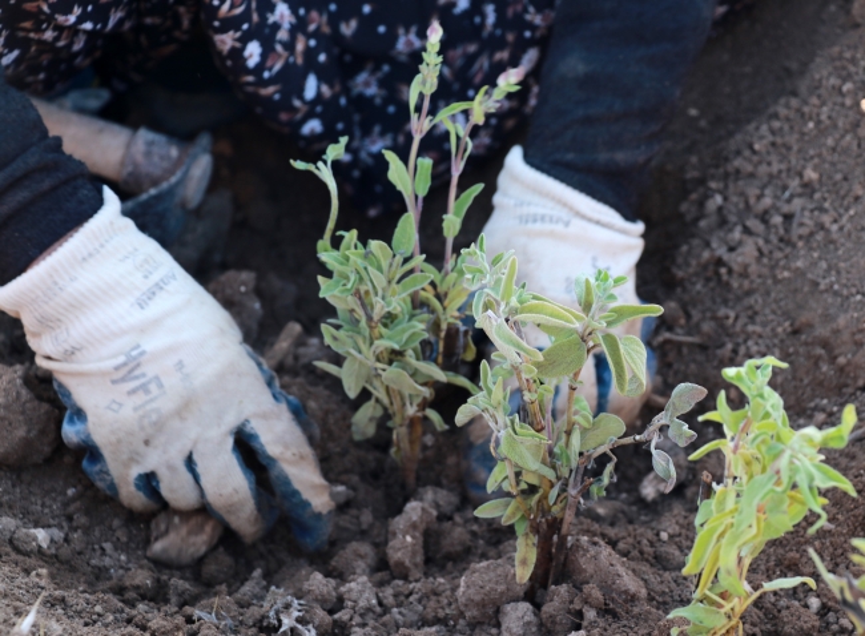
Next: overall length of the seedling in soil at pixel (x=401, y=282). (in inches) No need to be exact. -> 9 in
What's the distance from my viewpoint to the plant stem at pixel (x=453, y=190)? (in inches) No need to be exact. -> 24 in
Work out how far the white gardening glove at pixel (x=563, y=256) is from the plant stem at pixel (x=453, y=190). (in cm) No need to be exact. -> 12 cm
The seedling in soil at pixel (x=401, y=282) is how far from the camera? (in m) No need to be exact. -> 0.61 m
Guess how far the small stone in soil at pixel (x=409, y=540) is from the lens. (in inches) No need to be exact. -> 25 in
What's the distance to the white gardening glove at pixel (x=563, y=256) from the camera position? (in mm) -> 700 mm
